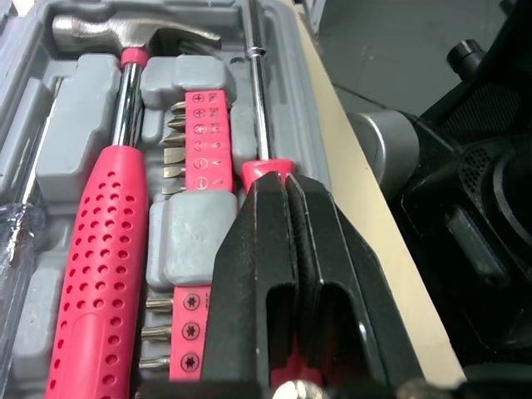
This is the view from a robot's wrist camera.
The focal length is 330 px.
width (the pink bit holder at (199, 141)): 1.6 centimeters
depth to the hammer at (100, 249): 9.1 centimeters
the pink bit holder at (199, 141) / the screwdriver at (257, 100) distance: 3.0 centimeters
